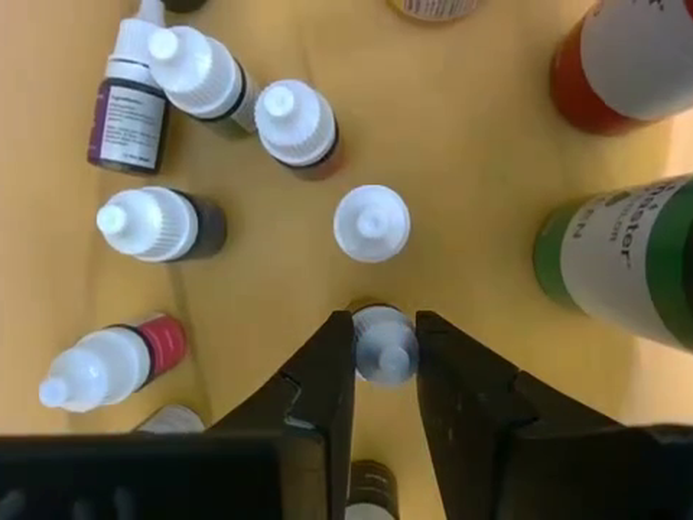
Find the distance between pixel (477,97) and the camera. Roughly 13.8 cm
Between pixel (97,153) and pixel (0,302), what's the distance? Roughly 6.5 cm
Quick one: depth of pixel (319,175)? Roughly 13.1 cm
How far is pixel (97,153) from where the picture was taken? Roughly 12.4 cm
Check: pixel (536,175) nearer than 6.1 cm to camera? No
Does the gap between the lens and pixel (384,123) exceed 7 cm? Yes
